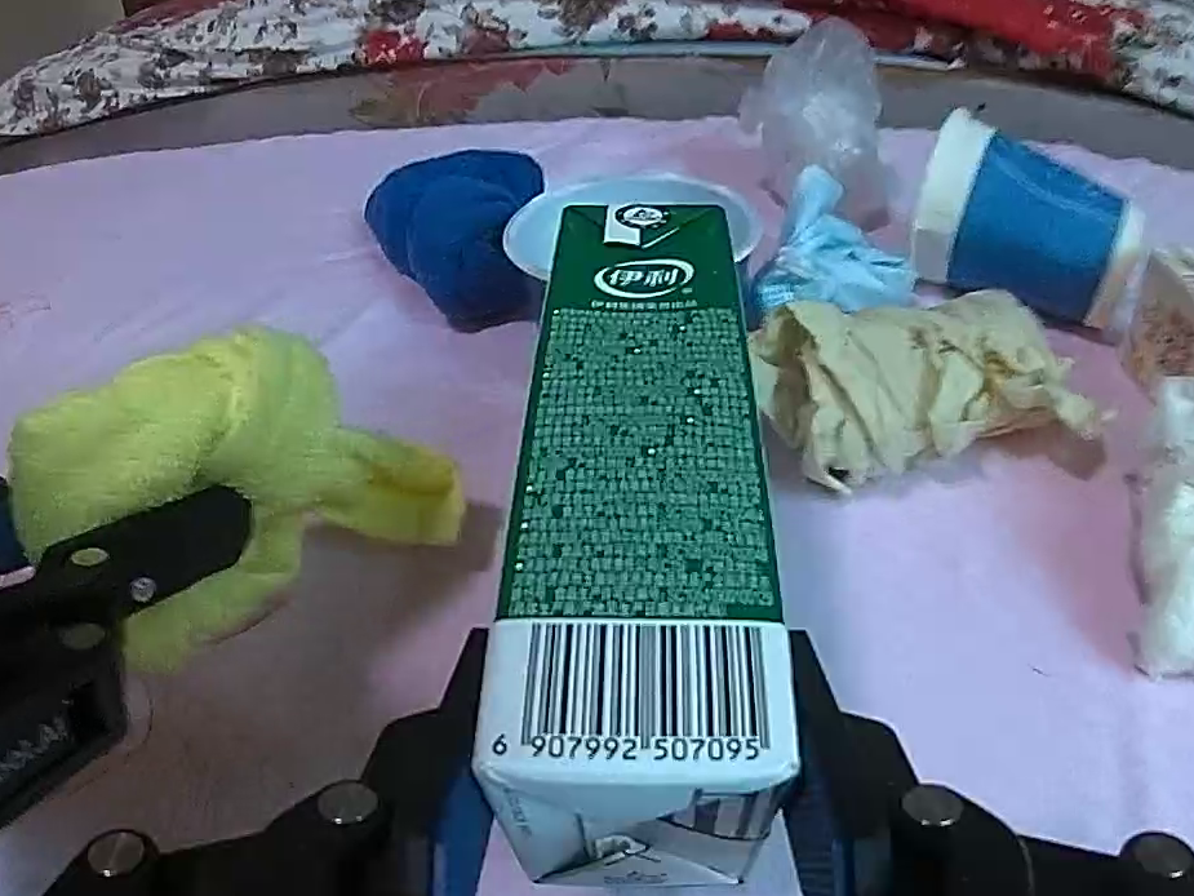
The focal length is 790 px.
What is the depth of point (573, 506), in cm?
11.2
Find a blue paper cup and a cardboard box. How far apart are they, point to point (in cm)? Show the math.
Blue paper cup: pixel (1001, 213), depth: about 25.7 cm
Cardboard box: pixel (635, 744), depth: about 8.6 cm
Difference across the image: about 17.9 cm
Depth difference = 25.7 - 8.6 = 17.1 cm
Distance = sqrt(difference across the image^2 + depth difference^2) = sqrt(17.9^2 + 17.1^2) = 24.8 cm
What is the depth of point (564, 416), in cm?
12.5
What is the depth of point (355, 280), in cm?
34.5
